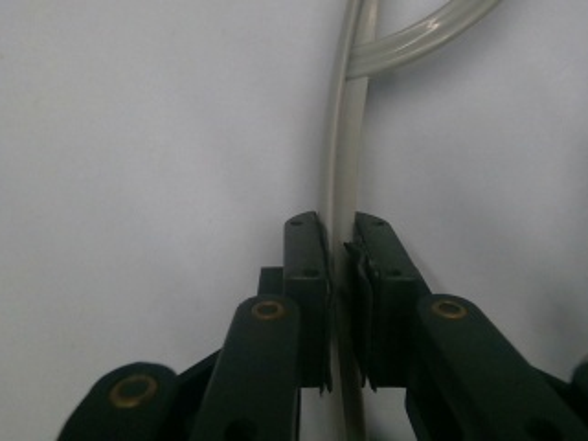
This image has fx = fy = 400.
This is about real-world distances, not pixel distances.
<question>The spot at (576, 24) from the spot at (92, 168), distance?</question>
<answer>153 mm</answer>
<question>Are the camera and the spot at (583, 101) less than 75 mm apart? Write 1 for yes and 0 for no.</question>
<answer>0</answer>
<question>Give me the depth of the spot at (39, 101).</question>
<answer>122 mm</answer>
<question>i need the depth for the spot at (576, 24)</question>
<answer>121 mm</answer>
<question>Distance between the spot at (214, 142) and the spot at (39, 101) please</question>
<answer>56 mm</answer>
